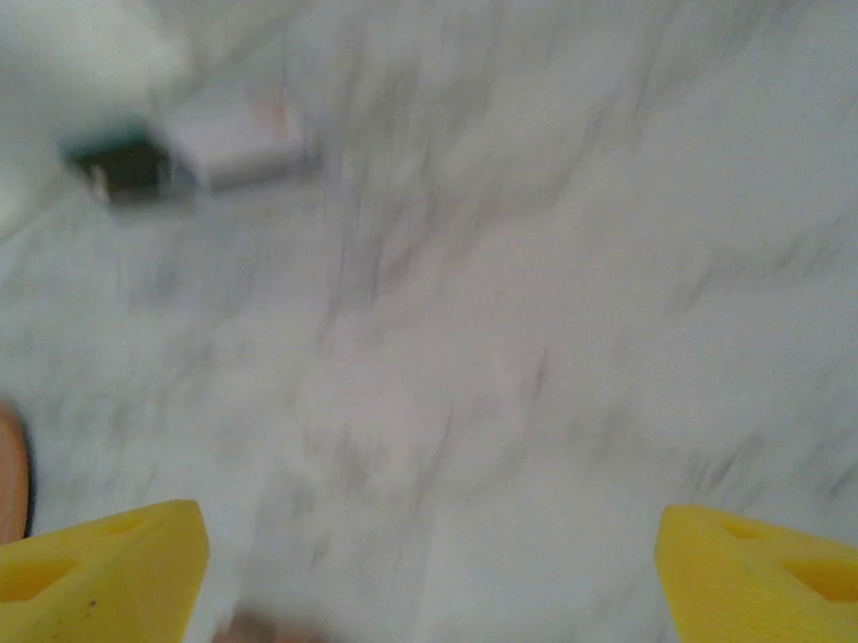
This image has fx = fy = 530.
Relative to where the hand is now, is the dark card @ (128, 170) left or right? left
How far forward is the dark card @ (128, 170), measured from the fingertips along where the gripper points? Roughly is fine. 0.26 m
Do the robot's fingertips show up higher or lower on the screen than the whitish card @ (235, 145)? lower
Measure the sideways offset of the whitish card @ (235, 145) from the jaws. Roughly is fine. left by 0.11 m
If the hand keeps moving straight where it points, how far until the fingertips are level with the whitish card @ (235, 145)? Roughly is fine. 0.23 m
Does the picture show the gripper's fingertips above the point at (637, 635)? yes
